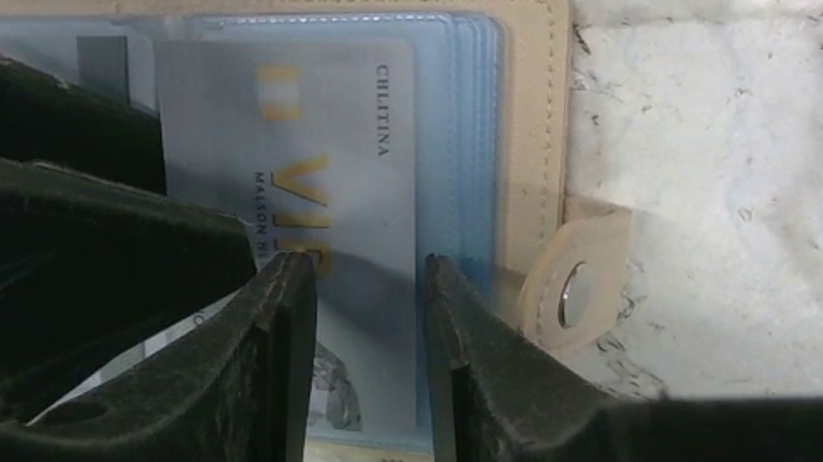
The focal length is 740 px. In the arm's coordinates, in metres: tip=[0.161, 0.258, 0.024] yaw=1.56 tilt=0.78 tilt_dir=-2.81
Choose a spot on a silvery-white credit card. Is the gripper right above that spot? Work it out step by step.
Silvery-white credit card: at (285, 113)
Going straight down, the gripper lands at: (373, 267)
Error right in the picture ≈ -0.016 m
Error up in the picture ≈ 0.032 m
Picture right, in the arm's axes = (cos(yaw), sin(yaw)) = (cos(1.56), sin(1.56)) = (0.011, 1.000)
Picture up, in the arm's axes = (-sin(yaw), cos(yaw)) = (-1.000, 0.011)
Move = error right · picture right + error up · picture up = -0.016 · (0.011, 1.000) + 0.032 · (-1.000, 0.011) = (-0.032, -0.016) m
Goal = tip + move = (0.161, 0.258) + (-0.032, -0.016) = (0.129, 0.242) m
Distance to move = √((-0.032)² + (-0.016)²) = 0.036 m
Lined up (within 0.02 m)? 0.036 ≥ 0.02, so no
